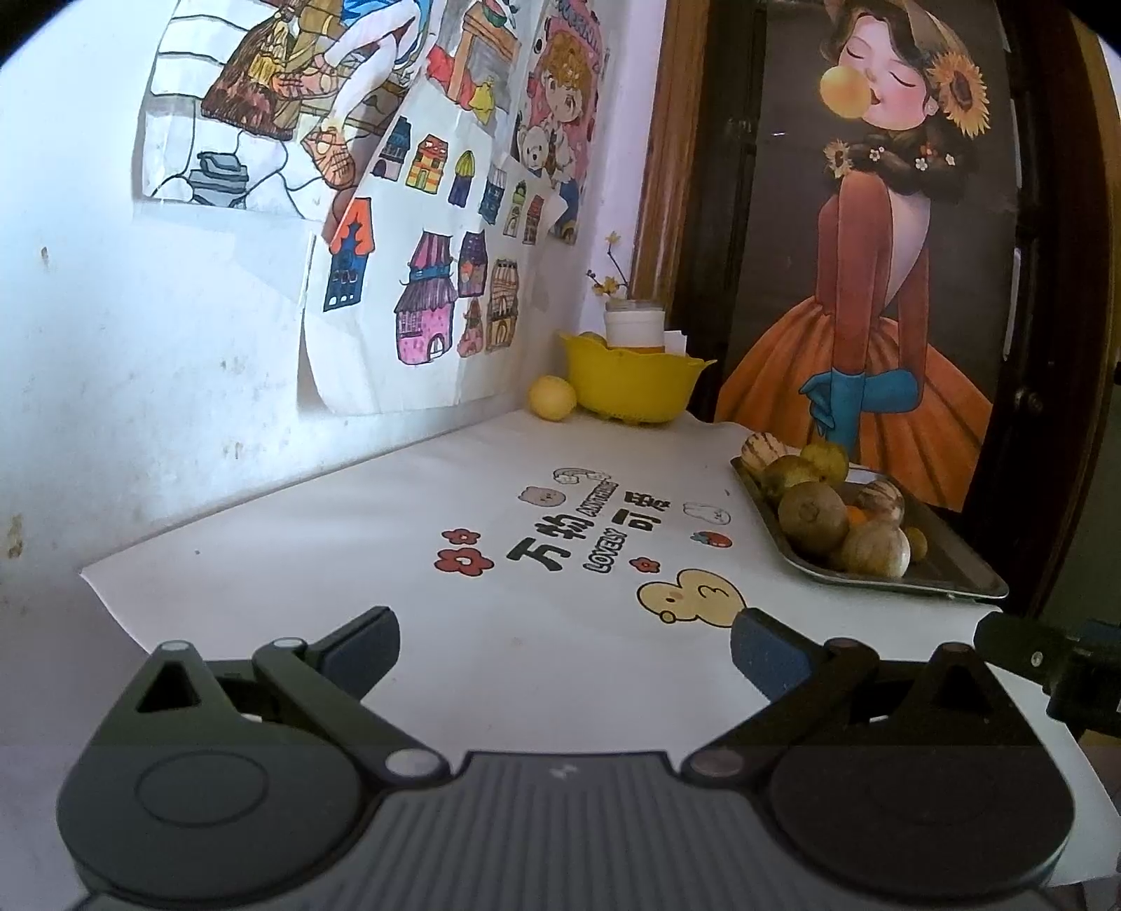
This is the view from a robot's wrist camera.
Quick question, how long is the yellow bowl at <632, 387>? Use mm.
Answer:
About 168 millimetres.
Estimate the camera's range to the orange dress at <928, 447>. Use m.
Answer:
About 0.879 metres.
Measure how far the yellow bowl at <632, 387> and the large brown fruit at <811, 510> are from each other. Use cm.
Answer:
About 35.9 centimetres.
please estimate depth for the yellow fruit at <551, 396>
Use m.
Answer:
About 0.623 metres.
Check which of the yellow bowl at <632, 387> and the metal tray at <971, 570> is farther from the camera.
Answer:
The yellow bowl.
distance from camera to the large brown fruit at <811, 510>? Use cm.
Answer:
About 32.9 centimetres.
